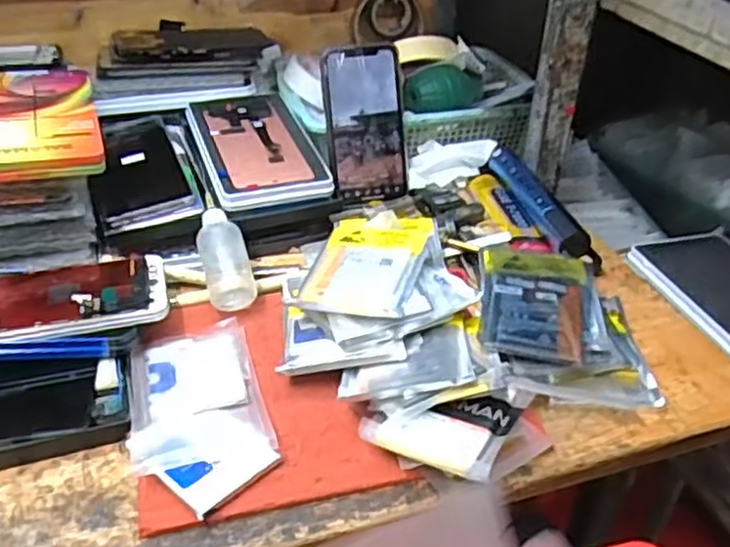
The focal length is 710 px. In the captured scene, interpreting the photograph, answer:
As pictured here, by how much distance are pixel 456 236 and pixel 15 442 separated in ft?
1.199

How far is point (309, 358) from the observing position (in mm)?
481

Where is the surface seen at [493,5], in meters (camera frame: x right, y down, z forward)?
(0.184, -0.383, 1.020)

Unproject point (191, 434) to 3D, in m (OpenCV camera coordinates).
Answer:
(-0.107, 0.099, 0.439)

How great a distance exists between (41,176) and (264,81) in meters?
0.312

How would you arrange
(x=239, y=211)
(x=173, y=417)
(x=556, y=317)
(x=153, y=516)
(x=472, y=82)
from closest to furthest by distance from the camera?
(x=153, y=516) < (x=173, y=417) < (x=556, y=317) < (x=239, y=211) < (x=472, y=82)

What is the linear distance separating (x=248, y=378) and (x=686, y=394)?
0.991 feet

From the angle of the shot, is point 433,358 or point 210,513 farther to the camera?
point 433,358

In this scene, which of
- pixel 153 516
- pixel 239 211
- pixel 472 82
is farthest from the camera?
pixel 472 82

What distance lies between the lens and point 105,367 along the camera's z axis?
19.09 inches

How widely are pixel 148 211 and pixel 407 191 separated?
0.790ft

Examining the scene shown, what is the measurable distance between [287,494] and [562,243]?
0.312m

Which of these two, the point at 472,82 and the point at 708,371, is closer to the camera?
the point at 708,371

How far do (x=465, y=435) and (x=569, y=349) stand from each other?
10.6 cm

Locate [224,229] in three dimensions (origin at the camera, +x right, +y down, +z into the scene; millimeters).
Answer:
(-112, -35, 568)

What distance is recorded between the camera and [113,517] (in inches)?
16.11

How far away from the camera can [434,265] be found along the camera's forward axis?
0.548 meters

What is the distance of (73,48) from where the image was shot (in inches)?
28.22

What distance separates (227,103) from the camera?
27.74 inches

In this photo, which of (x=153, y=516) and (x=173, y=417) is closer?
(x=153, y=516)

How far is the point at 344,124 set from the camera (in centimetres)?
65.9

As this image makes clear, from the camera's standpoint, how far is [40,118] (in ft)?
1.826

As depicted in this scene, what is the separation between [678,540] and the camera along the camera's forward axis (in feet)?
2.937
